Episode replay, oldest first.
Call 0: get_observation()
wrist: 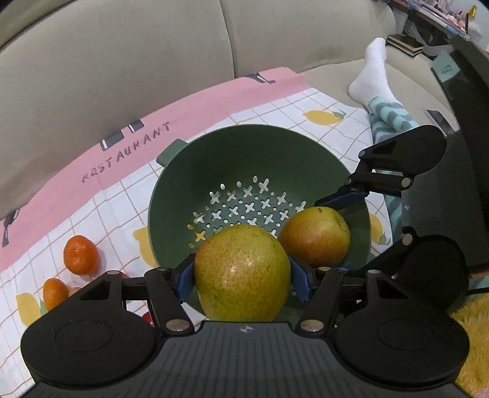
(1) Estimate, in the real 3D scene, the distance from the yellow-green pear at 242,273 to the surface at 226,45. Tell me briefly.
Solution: That's roughly 457 mm.
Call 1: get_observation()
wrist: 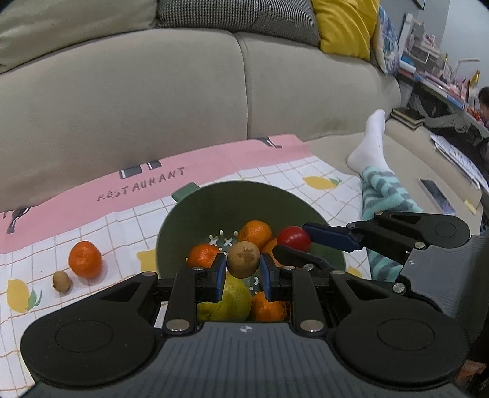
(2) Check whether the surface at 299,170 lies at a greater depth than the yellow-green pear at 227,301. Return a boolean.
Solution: true
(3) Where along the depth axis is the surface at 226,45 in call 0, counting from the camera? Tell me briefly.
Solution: Estimated at 387 mm.
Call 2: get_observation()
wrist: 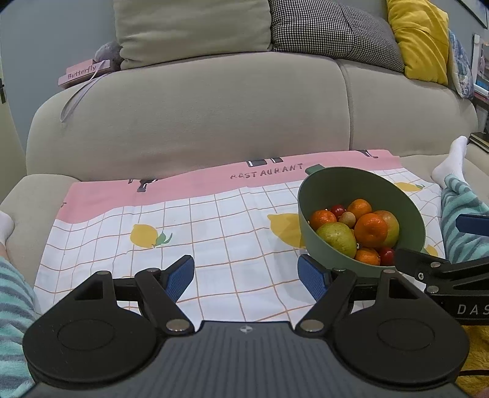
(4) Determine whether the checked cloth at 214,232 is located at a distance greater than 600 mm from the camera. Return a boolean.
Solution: false
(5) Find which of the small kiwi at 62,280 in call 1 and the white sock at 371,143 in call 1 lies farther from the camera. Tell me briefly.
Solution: The white sock sits farther back.
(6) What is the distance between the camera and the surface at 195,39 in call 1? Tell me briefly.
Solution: Looks like 393 mm.
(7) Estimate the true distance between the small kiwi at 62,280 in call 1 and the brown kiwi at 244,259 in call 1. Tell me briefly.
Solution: Straight line: 242 mm.
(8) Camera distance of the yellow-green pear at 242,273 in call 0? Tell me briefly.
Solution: Somewhere near 109 mm.
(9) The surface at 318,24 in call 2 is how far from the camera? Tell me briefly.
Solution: It's 477 mm away.
